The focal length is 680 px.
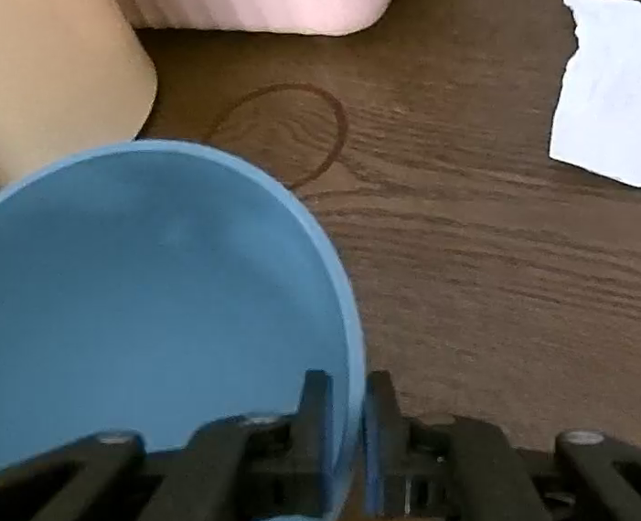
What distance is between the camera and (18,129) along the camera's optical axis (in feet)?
1.063

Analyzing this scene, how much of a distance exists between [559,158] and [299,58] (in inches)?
6.56

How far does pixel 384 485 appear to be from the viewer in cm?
9.6

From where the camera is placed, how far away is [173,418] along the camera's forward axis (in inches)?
8.32

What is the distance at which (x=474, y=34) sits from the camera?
0.359 m

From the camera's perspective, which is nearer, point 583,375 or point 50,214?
point 50,214

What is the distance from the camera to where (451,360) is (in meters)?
0.267

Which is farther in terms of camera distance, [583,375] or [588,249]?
[588,249]

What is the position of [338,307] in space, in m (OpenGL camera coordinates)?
(0.004, -0.010, -0.146)

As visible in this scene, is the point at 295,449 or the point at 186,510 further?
the point at 295,449

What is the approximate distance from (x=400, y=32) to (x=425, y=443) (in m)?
0.315

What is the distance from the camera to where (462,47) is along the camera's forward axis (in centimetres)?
35.6

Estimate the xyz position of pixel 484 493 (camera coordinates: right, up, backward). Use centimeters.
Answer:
(1.9, -2.8, -7.6)

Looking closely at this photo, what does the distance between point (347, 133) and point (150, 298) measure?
0.170m

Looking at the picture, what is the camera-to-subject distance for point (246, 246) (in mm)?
186

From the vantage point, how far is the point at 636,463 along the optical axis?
0.080 meters

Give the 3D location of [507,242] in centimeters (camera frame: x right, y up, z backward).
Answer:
(8.1, 0.7, -28.7)

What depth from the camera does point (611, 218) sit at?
280 millimetres

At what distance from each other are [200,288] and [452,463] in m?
0.126

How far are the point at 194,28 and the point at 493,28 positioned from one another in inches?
7.60

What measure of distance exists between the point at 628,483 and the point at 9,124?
327 millimetres

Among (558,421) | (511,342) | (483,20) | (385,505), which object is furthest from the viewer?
(483,20)

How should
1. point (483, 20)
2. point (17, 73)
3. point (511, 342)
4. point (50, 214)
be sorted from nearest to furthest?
point (50, 214), point (511, 342), point (17, 73), point (483, 20)
